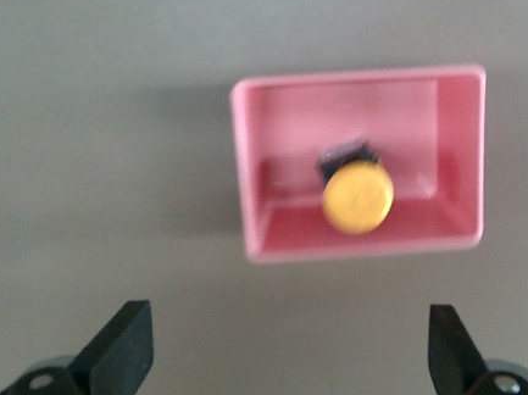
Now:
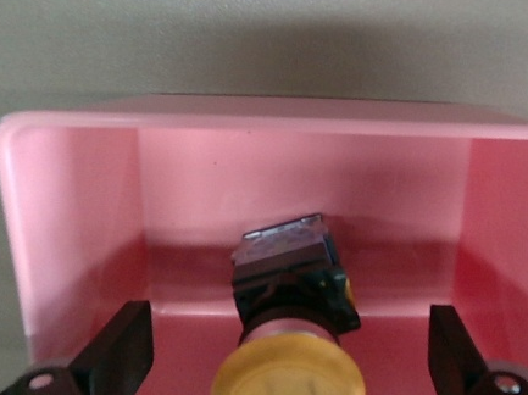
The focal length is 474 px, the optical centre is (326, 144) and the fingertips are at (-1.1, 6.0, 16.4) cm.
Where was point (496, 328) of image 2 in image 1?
[456, 187]
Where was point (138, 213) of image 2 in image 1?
[264, 146]
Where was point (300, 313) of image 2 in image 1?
[360, 161]
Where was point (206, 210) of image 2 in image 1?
[299, 141]
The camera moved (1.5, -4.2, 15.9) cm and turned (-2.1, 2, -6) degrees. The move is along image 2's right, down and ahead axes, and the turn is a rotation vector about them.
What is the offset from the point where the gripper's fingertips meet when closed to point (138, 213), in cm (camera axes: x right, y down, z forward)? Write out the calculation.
Same point in image 1: (264, 146)
Lens distortion: small
Corrected for the turn = (264, 146) rotated by (2.1, -2, 6) degrees = (248, 121)
Shift in x = 248 - 138 = 110 px
Pixels from centre = 248 - 326 = -78 px
Depth = (focal length * move right - pixels from centre * move ahead) / shift = (474 * 1.5 - (-78) * 15.9) / 110 = (711 - (-1240.2)) / 110 = 1951.2 / 110 = 17.7 cm
Right of the camera = (x - centre x) * depth / focal length = (138 - 326) * 17.7 / 474 = -7.0 cm
Down from the camera = (y - centre y) * depth / focal length = (213 - 144) * 17.7 / 474 = 2.6 cm
Offset = (right, down, depth) - fingertips = (-7.0, 2.6, 17.7) - (-1.1, 6.0, 16.4) = (-5.9, -3.4, 1.3) cm
Is that point where the fingertips would close? no
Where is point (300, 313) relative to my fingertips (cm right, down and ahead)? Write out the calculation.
Same point in image 1: (360, 161)
Lens distortion: small
Corrected for the turn = (360, 161) rotated by (2.1, -2, 6) degrees = (342, 146)
Shift in y = 146 - 313 = -167 px
Pixels from centre = 146 - 144 = 2 px
Depth = (focal length * move down - pixels from centre * move ahead) / shift = (474 * (-4.2) - 2 * 15.9) / (-167) = (-1990.8 - 31.8) / (-167) = -2022.6 / (-167) = 12.1 cm
Right of the camera = (x - centre x) * depth / focal length = (300 - 326) * 12.1 / 474 = -0.7 cm
Down from the camera = (y - centre y) * depth / focal length = (313 - 144) * 12.1 / 474 = 4.3 cm
Offset = (right, down, depth) - fingertips = (-0.7, 4.3, 12.1) - (-1.1, 6.0, 16.4) = (0.4, -1.7, -4.3) cm
Is that point where the fingertips would close? no
